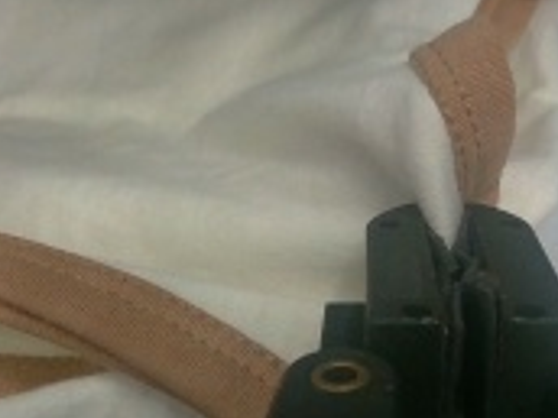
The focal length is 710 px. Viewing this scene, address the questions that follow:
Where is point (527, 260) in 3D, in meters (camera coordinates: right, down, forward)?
(0.032, 0.007, 0.088)

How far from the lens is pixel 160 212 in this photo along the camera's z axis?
15.5cm

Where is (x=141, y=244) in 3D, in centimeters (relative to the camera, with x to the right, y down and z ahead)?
(-2.9, 0.8, 15.6)

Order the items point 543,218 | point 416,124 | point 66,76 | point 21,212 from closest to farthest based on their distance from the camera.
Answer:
point 416,124
point 543,218
point 21,212
point 66,76

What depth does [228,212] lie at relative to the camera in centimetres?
15.0

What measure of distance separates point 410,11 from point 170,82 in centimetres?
6.3

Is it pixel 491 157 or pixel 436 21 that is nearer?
pixel 491 157

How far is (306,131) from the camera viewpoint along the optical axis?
0.15 metres

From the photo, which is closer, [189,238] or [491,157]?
[491,157]

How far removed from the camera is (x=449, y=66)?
0.13 metres

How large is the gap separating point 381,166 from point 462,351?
53 millimetres

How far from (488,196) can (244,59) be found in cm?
7.7

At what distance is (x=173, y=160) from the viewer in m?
0.17

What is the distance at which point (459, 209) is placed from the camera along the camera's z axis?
11.7cm

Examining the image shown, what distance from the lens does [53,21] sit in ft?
0.67

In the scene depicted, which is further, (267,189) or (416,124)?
(267,189)

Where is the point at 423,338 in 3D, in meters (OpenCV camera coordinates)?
(0.016, 0.015, 0.077)

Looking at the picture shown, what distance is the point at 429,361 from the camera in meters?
0.08

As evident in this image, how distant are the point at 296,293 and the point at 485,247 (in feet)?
0.19

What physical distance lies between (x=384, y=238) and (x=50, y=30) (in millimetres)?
139

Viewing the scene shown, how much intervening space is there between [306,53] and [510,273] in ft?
0.34

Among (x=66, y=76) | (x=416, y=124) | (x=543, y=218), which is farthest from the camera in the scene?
(x=66, y=76)

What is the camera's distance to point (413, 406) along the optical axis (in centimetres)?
7.8
